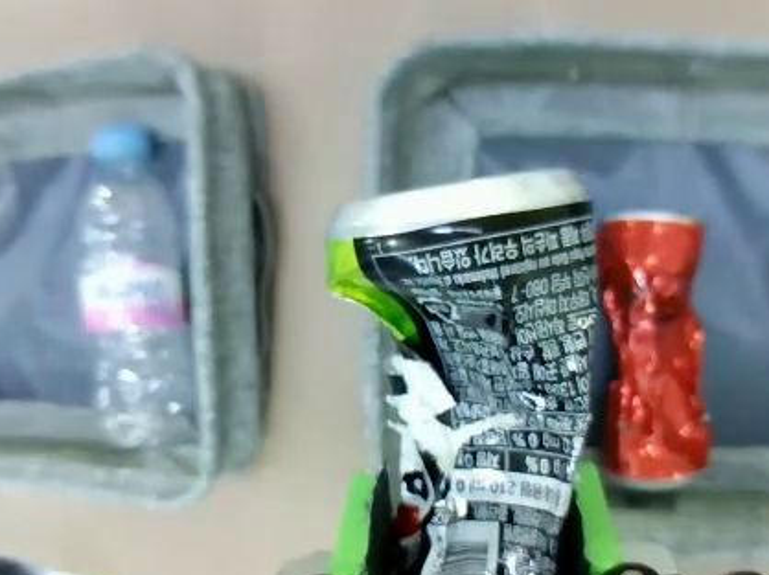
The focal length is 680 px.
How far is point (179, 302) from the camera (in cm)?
33.0
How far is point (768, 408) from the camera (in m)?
0.332
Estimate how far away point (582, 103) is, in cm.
31.4
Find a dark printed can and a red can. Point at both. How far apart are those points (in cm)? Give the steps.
Dark printed can: pixel (479, 469), depth ≈ 11.4 cm
Red can: pixel (654, 349), depth ≈ 29.4 cm
Offset in the image plane ≈ 9.1 cm
Depth offset = 29.4 - 11.4 = 18.0 cm
Distance = √(offset in the image plane² + depth offset²) = √(9.1² + 18.0²) = 20.2 cm
